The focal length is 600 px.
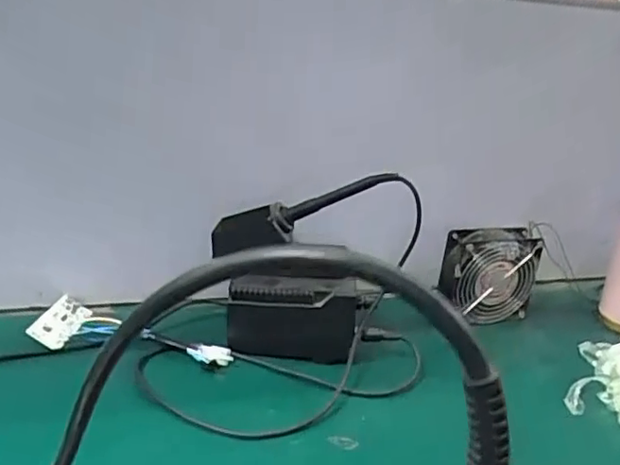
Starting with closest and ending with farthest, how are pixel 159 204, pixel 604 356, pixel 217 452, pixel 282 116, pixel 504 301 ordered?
pixel 282 116 < pixel 217 452 < pixel 159 204 < pixel 604 356 < pixel 504 301

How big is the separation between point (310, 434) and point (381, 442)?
6.8 cm

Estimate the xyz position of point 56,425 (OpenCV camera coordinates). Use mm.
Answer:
(-230, 175, 544)

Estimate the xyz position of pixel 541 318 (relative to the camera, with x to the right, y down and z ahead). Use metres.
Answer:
(0.320, 0.118, 0.832)

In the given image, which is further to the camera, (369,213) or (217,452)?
(369,213)

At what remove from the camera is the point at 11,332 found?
0.659 meters

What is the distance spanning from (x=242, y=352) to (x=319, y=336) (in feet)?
0.290

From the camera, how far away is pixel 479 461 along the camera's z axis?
0.528 feet

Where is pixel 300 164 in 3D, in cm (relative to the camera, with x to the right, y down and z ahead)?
(-0.9, -6.4, 56.8)

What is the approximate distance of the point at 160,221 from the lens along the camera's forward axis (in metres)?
0.651

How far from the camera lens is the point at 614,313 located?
2.534 ft

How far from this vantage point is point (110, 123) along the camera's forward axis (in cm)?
51.0

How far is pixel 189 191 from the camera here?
1.971ft

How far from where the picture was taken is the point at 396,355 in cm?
67.5

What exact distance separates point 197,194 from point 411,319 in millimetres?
319

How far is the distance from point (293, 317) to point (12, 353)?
297 mm

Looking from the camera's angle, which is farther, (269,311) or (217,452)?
(269,311)

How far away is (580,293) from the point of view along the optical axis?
905 millimetres

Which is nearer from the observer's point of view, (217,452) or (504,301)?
(217,452)

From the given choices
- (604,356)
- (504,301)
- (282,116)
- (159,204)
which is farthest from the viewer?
(504,301)

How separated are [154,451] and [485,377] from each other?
436 millimetres

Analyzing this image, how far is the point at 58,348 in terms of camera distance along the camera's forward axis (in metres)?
0.653

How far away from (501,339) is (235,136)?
1.537 ft
